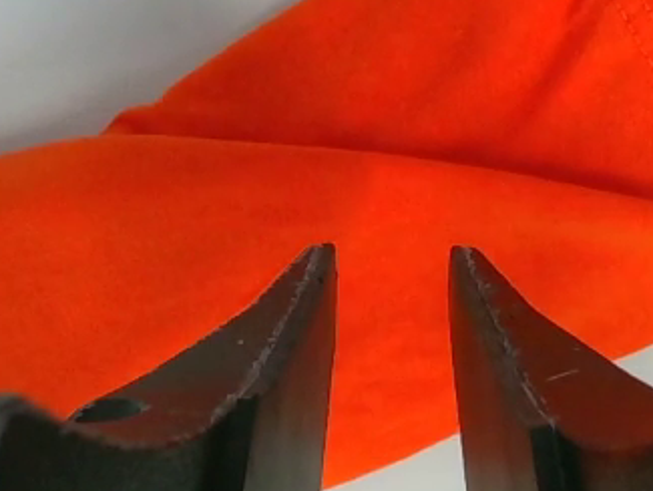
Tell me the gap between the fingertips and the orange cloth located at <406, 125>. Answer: 2.5in.
